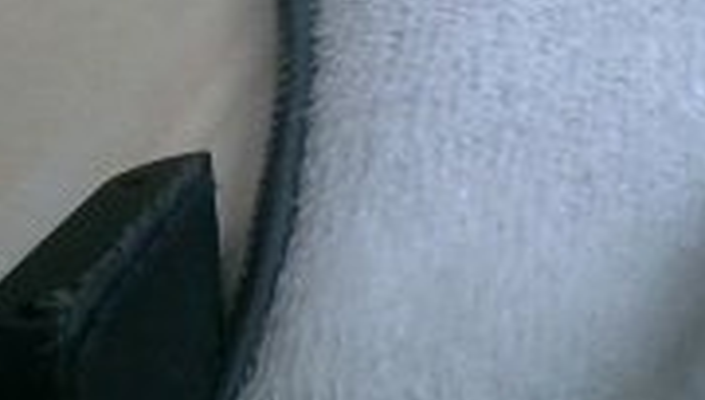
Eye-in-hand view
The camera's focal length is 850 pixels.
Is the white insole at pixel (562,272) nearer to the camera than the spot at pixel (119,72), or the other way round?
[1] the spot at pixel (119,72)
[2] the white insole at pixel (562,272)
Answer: [2]
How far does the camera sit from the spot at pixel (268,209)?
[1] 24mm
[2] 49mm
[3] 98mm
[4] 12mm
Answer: [3]
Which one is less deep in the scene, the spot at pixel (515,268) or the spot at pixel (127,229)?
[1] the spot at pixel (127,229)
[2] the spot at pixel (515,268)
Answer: [1]
